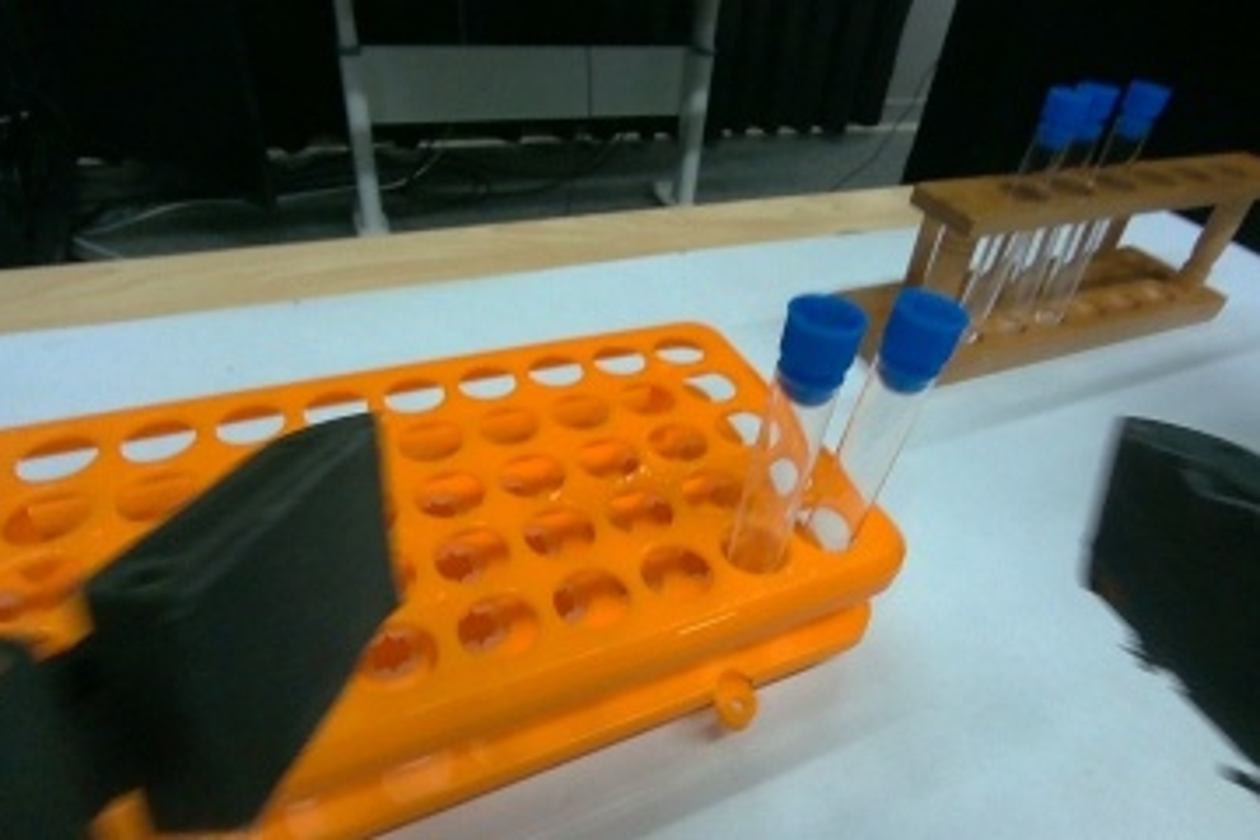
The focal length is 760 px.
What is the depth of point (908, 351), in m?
0.164
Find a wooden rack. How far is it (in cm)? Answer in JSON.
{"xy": [1139, 295], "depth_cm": 41.9}
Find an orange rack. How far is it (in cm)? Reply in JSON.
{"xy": [579, 628], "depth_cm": 17.2}
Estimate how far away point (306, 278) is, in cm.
40.2
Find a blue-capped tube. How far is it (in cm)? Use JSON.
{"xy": [824, 327], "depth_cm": 15.1}
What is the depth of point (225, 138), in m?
1.441
